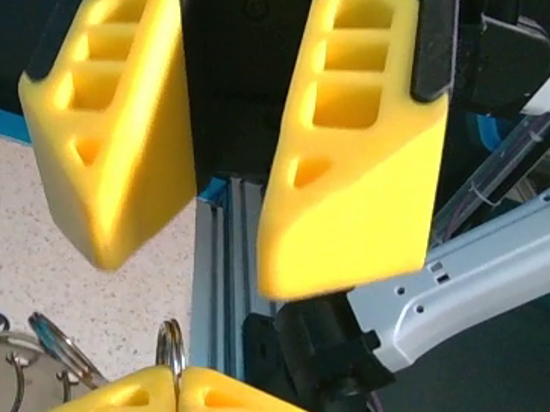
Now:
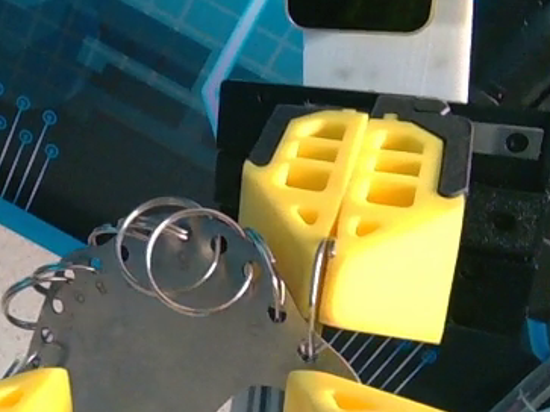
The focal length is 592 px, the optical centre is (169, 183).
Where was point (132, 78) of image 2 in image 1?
out of view
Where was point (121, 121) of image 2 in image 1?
out of view
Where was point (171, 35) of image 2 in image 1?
out of view
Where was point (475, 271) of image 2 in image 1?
hidden
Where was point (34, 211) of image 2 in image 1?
out of view
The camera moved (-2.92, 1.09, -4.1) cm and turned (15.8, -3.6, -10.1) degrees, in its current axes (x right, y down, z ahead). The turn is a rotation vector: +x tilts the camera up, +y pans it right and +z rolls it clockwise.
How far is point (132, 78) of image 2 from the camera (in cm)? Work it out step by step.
Same point in image 1: out of view, so can't triangulate
Depth by eye ≈ 67.3 cm
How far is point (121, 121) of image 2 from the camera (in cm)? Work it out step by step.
Same point in image 1: out of view, so can't triangulate
Depth by eye ≈ 69.7 cm
